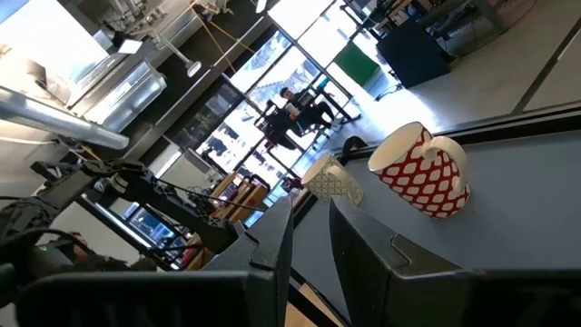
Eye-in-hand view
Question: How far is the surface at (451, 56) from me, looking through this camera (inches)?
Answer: It's roughly 114 in from the lens.

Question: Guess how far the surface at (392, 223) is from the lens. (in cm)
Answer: Around 45 cm.

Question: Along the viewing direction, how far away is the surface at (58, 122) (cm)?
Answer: Maybe 242 cm.

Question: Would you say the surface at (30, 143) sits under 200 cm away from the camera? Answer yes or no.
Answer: no

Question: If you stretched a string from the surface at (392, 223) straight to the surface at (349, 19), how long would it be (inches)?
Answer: I get 149 in.

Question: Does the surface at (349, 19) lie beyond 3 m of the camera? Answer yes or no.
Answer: yes

